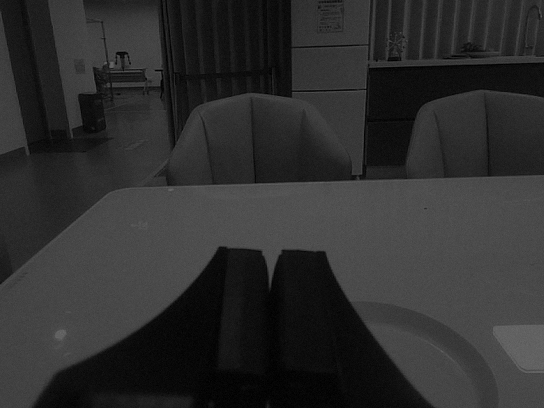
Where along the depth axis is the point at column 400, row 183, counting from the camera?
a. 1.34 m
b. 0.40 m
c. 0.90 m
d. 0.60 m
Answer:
c. 0.90 m
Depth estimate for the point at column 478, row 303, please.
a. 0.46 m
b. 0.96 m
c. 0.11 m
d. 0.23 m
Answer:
a. 0.46 m
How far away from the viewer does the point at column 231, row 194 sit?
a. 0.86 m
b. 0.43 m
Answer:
a. 0.86 m
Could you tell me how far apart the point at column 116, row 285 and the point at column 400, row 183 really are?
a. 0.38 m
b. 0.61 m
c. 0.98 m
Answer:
b. 0.61 m
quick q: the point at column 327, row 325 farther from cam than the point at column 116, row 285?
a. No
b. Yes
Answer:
a. No
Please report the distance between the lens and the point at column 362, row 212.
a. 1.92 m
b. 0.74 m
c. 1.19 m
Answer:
b. 0.74 m
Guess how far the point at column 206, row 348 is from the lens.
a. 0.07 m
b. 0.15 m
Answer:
a. 0.07 m
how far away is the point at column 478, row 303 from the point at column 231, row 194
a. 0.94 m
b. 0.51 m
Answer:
b. 0.51 m
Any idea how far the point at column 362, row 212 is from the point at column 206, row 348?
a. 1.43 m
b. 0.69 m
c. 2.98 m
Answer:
b. 0.69 m
